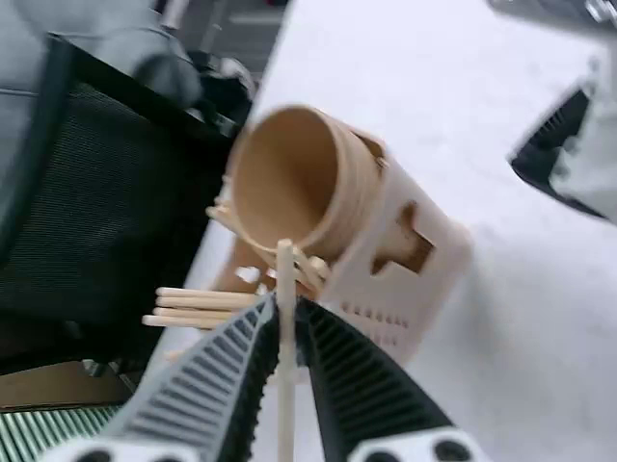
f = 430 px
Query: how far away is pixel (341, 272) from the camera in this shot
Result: Approximately 221mm.
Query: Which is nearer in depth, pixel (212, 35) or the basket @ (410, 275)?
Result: The basket @ (410, 275).
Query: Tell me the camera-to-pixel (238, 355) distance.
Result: Approximately 101mm.
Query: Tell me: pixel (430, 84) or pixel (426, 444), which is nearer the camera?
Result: Pixel (426, 444).
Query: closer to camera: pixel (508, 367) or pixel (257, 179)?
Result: Pixel (257, 179).
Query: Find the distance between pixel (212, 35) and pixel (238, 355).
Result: Approximately 2155mm.
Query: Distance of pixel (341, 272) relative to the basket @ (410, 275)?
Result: Approximately 86mm.
